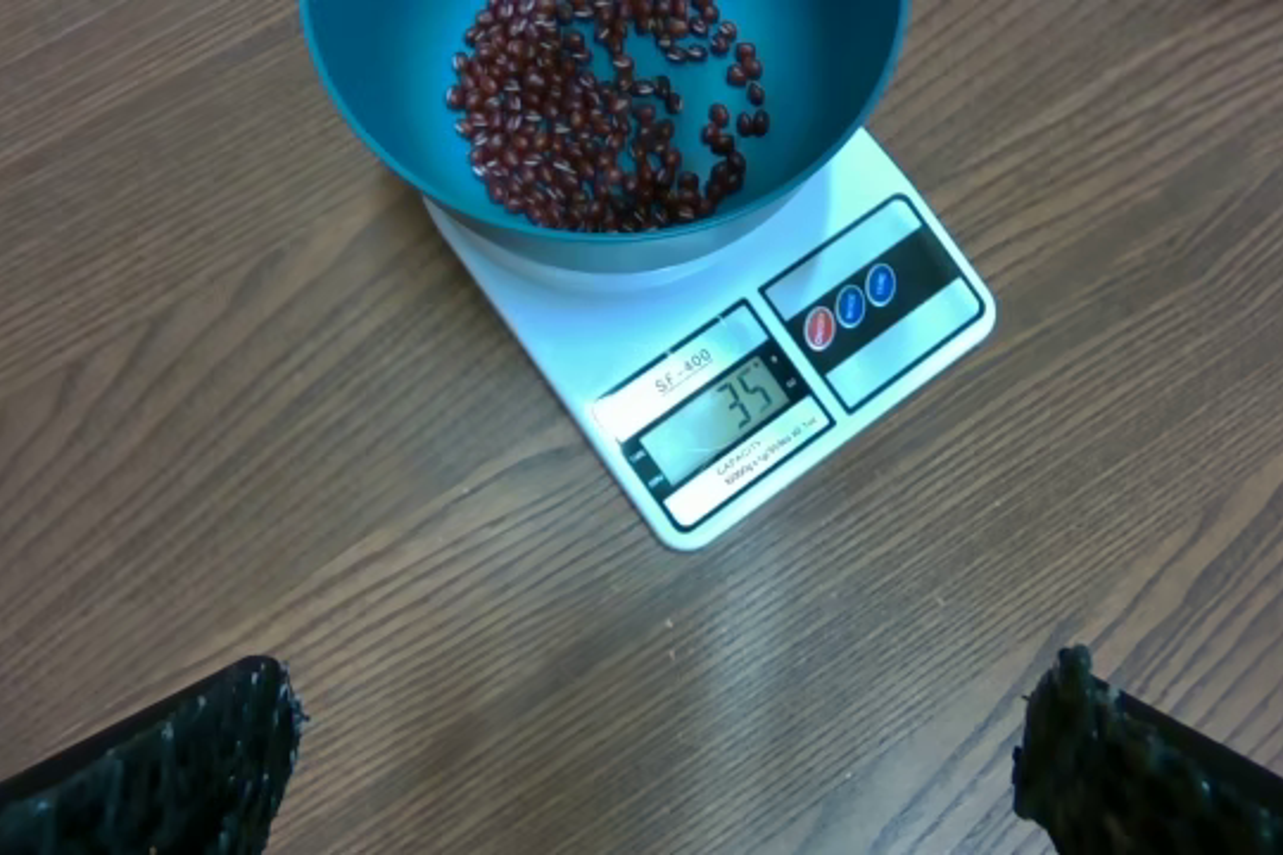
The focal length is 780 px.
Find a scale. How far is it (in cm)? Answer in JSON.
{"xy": [725, 364], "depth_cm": 27.2}
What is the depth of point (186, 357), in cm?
28.9
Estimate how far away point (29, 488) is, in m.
0.277
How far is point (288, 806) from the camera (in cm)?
25.8
